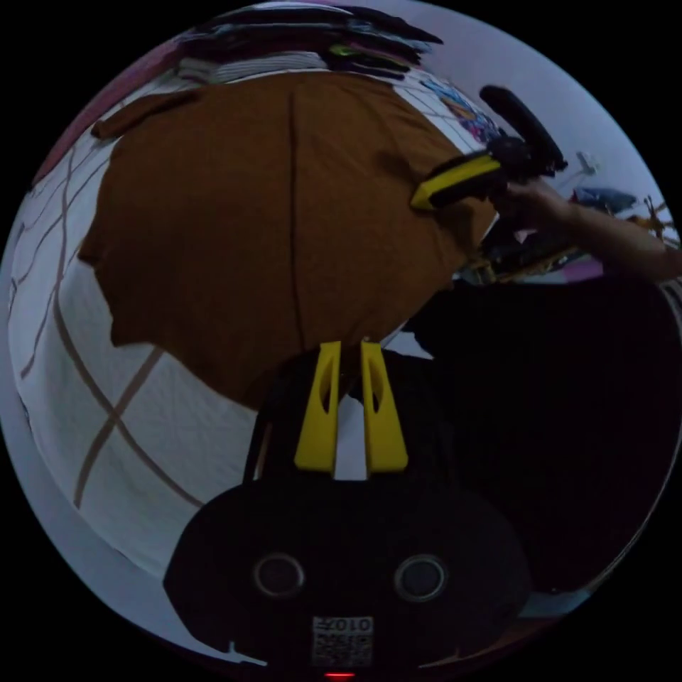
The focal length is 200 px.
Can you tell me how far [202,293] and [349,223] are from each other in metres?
0.140

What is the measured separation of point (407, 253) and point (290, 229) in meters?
0.118

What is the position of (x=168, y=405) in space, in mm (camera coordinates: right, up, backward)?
(-157, -51, -133)

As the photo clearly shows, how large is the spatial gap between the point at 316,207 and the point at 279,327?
0.109 meters

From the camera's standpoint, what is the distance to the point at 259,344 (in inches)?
6.14

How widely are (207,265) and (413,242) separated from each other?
7.76 inches

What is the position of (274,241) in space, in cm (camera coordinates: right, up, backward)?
(-5.5, 8.7, -14.3)

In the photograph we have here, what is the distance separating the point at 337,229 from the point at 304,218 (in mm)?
30

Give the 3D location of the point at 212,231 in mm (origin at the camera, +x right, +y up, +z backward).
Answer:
(-105, 94, -123)

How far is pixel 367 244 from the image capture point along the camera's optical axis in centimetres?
17.0

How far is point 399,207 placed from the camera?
172 millimetres

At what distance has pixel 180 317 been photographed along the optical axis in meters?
0.127

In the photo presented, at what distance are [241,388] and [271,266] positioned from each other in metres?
0.105

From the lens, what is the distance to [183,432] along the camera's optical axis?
0.449 ft

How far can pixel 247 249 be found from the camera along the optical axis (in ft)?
0.450

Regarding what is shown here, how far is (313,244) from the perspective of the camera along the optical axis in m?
0.154

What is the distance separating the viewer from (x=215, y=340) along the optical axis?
0.463ft

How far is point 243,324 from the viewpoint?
148mm

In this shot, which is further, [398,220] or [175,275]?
[398,220]
